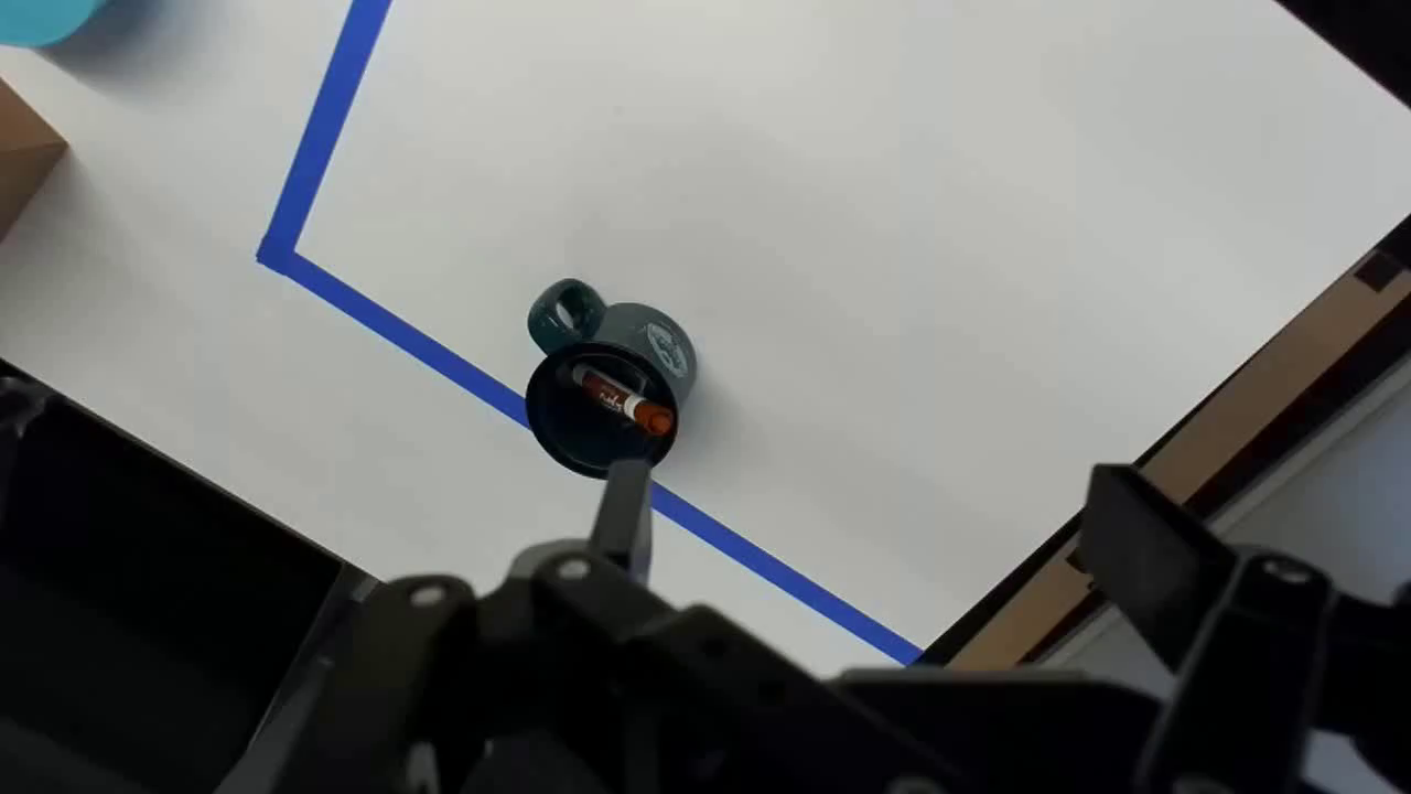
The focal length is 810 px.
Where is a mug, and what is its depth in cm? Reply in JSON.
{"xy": [620, 345], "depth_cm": 52.0}
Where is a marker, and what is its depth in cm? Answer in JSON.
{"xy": [654, 417], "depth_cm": 51.9}
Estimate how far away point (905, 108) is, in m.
0.511
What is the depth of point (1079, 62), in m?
0.483
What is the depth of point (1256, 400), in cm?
141.5
